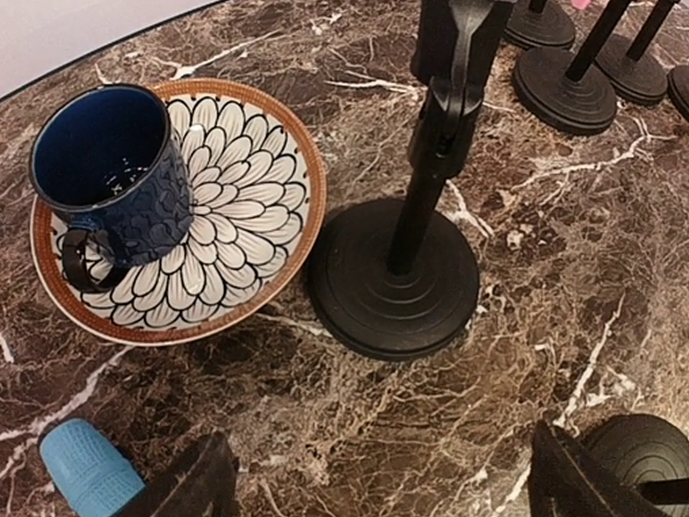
[INFO] the dark cup alignment move from the tool axis: 18.0 cm to the left and 0.3 cm up
[INFO] forward gripper travel left to the dark cup: 20.0 cm
[INFO] the patterned saucer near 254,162 forward distance from tips along the approach axis: 25.3 cm
[INFO] jaw tips to the stand near 392,270 forward along the approach axis: 18.2 cm
